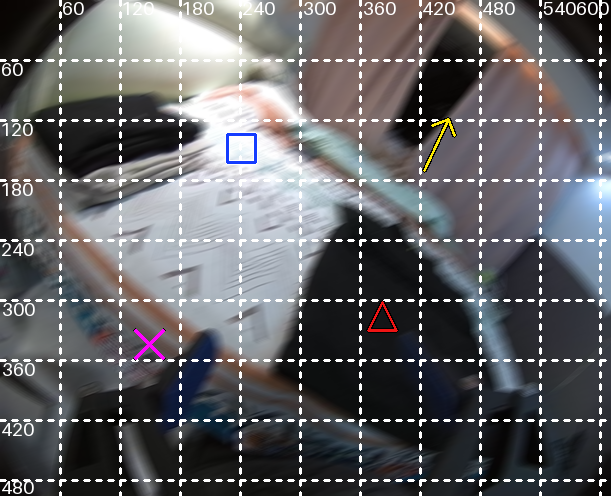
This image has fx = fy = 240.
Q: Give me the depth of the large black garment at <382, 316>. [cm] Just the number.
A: 34.3
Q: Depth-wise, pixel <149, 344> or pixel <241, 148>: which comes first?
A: pixel <149, 344>
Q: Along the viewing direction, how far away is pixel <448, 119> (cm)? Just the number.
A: 115.7
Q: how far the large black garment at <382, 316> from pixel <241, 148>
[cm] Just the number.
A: 58.9
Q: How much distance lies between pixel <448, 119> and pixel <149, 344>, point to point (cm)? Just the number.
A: 182.2
